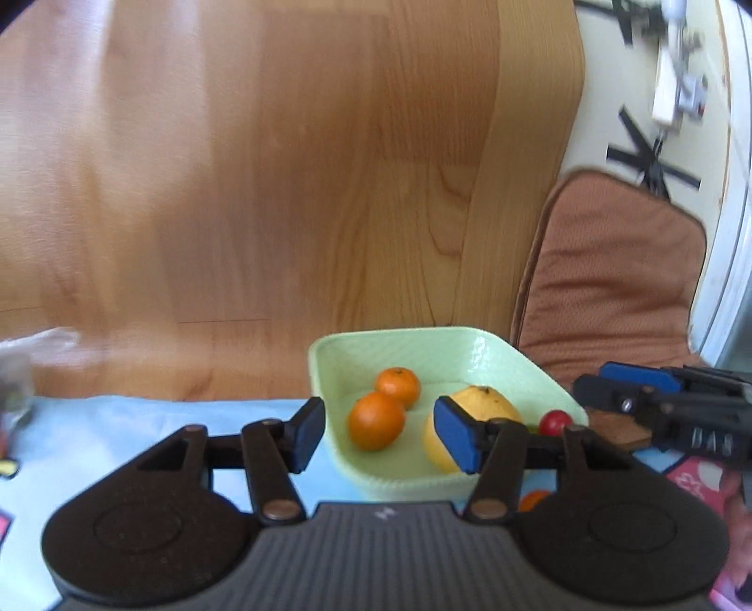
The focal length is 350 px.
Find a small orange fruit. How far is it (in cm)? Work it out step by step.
Location: (377, 419)
Opposite edges: (358, 447), (391, 398)
Span in the image = sqrt((391 - 358)^2 + (447 - 398)^2) = 59 px
Actual span: about 4.0 cm
Distance = focal length * actual span / span in the image = 350 * 4.0 / 59 = 23.7 cm
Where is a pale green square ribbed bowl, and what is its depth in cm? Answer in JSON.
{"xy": [450, 359], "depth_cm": 32.3}
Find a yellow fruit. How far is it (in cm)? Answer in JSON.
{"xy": [484, 403], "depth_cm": 19.8}
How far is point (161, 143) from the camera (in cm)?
20.1
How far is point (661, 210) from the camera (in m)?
0.309
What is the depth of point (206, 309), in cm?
28.3
